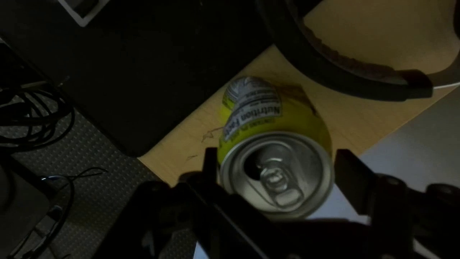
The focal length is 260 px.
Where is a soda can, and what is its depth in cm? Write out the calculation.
Location: (277, 151)
Edges: (218, 144), (331, 152)
Size in the image = √((331 − 218)² + (152 − 144)²) = 113 px
Actual size ≈ 6.1 cm
Distance from the camera = focal length × actual size / size in the image = 260 × 6.1 / 113 = 14.0 cm
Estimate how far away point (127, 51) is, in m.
0.224
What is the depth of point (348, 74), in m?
0.173
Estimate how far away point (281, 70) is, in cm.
22.7
